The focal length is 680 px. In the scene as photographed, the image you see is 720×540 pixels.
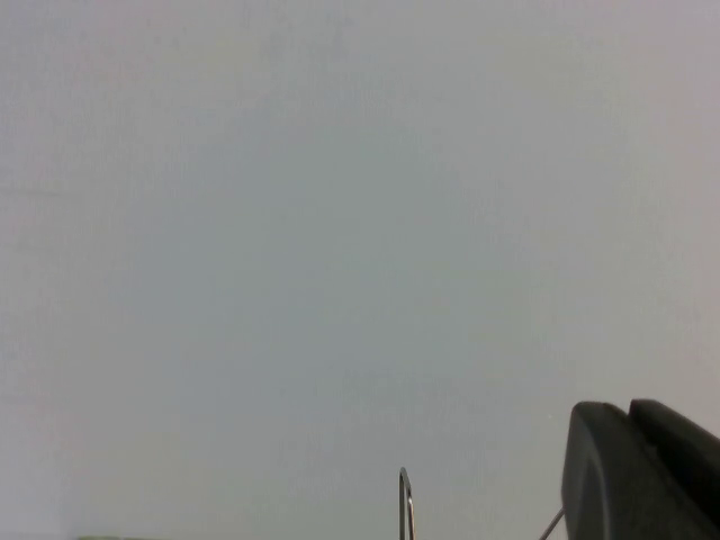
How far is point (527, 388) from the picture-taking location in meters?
0.53

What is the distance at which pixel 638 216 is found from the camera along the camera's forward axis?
497 mm

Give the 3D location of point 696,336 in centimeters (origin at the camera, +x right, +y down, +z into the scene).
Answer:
(26.0, 4.4, 52.2)

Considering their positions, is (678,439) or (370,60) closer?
(678,439)

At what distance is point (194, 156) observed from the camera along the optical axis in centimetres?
48.4

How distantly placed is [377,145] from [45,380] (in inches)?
12.23

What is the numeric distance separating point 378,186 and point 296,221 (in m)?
0.07

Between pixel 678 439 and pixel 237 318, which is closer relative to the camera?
pixel 678 439

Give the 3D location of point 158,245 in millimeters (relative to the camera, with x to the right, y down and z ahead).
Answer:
(-145, -25, 501)

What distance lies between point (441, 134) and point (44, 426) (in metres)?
0.38

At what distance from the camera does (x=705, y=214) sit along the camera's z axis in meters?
0.50

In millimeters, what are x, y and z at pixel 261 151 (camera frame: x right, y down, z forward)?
(-67, -91, 483)

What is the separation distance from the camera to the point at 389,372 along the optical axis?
528mm

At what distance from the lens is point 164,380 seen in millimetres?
528

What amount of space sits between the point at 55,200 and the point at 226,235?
12.3cm

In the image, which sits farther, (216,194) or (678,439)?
(216,194)

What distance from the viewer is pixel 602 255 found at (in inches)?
19.86

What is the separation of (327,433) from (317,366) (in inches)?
2.28

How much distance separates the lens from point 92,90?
47.2cm

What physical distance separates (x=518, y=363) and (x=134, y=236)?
0.30 m

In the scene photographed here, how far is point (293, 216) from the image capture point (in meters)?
0.50
